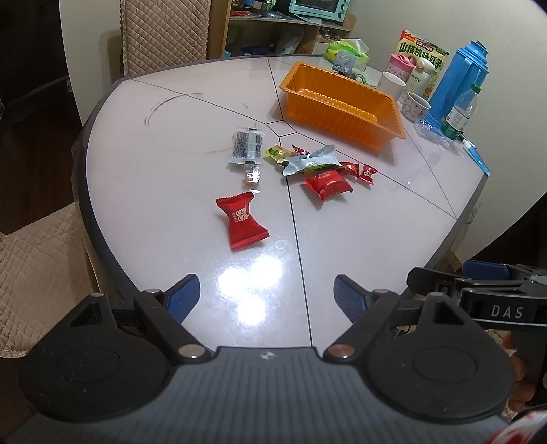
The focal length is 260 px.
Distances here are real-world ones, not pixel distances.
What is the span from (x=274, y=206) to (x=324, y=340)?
0.641ft

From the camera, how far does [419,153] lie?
552 mm

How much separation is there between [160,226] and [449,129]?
30.35 inches

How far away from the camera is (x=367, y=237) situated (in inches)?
14.42

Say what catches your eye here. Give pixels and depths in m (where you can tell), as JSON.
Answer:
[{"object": "dark seaweed pack", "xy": [246, 143], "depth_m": 0.397}, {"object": "empty orange tray", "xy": [342, 118], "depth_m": 0.469}, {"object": "red packet", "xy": [241, 220], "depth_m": 0.309}, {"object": "small clear-wrapped caramel", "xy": [252, 178]}, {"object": "silver pouch", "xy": [313, 159], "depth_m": 0.401}]

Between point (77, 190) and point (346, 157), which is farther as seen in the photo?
point (346, 157)

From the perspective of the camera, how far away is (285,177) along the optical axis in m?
0.403

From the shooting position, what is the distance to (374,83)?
0.718 metres

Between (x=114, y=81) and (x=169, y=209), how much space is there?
1335 millimetres

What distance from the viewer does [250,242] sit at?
312mm

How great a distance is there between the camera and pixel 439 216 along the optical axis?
0.432 m

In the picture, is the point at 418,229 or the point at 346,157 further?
the point at 346,157

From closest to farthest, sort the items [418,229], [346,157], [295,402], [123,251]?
1. [295,402]
2. [123,251]
3. [418,229]
4. [346,157]

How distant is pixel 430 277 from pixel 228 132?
1.308ft

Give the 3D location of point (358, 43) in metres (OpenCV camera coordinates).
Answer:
(0.322, -0.606, 0.707)

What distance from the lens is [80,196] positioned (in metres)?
0.310

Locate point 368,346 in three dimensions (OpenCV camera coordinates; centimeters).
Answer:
(2.9, 3.7, 6.2)

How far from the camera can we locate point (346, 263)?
0.333 metres
